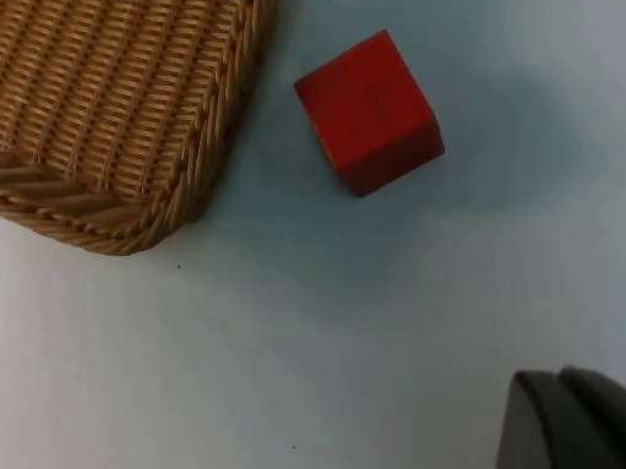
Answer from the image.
The cube is roughly 4.8 cm across.
From where the picture was taken, the cube is about 32.6 cm away.
